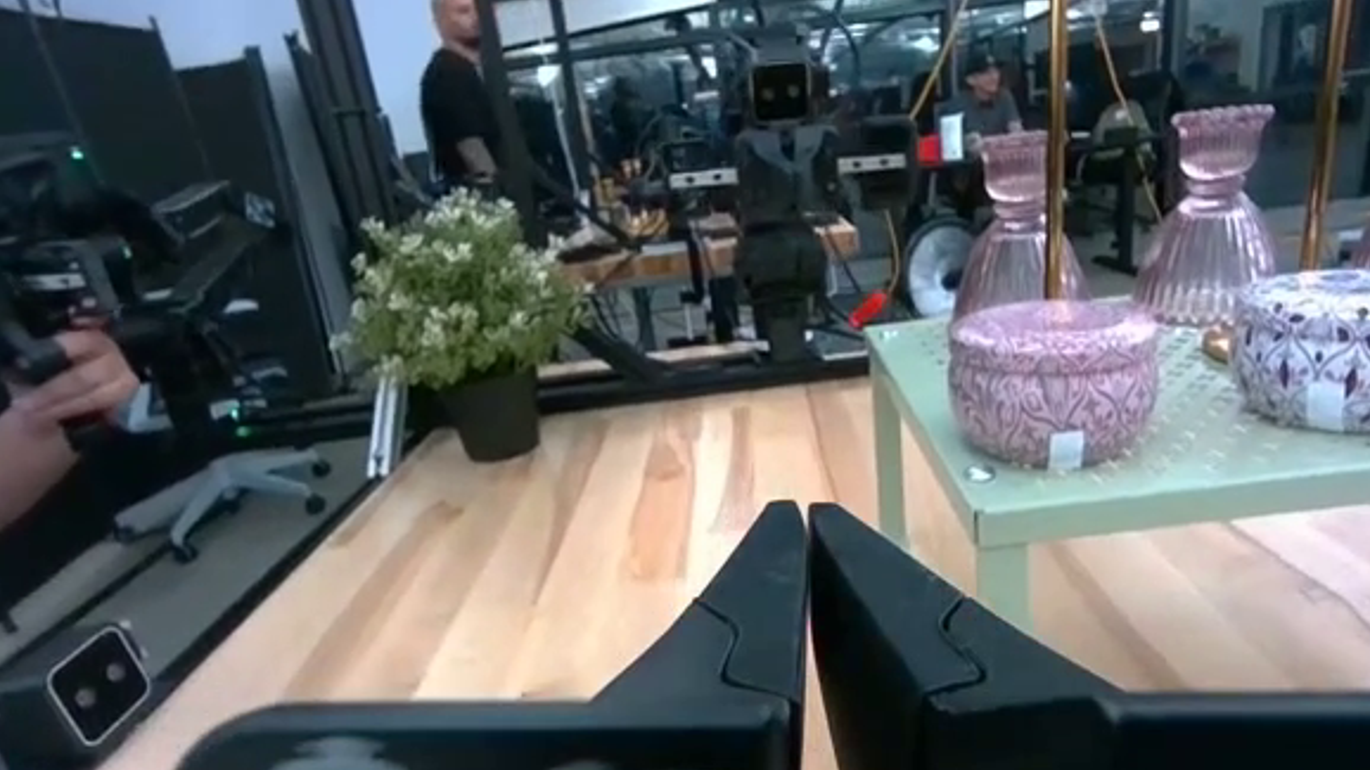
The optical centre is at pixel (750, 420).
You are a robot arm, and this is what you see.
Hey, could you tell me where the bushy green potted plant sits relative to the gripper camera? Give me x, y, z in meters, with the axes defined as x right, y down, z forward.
(-0.203, -0.075, 0.572)
